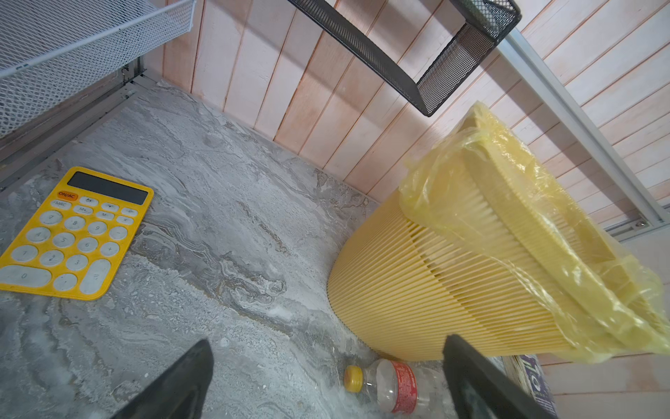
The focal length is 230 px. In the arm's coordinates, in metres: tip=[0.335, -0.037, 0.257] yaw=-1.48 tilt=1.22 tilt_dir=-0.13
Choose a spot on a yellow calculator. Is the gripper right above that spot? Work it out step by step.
Yellow calculator: at (61, 259)
Going straight down, the gripper lands at: (212, 400)
Error right in the image ~ -0.180 m
Error up in the image ~ 0.105 m
Image right, in the arm's axes = (cos(yaw), sin(yaw)) = (cos(-1.48), sin(-1.48)) = (0.091, -0.996)
Image up, in the arm's axes = (-sin(yaw), cos(yaw)) = (0.996, 0.091)
Move = error right * image right + error up * image up = -0.180 * (0.091, -0.996) + 0.105 * (0.996, 0.091) = (0.088, 0.189) m
Goal = tip + move = (0.335, -0.037) + (0.088, 0.189) = (0.423, 0.152) m
Length of the move = sqrt(0.088**2 + 0.189**2) = 0.208 m
Lined up (within 0.02 m)? 0.208 >= 0.02, so no
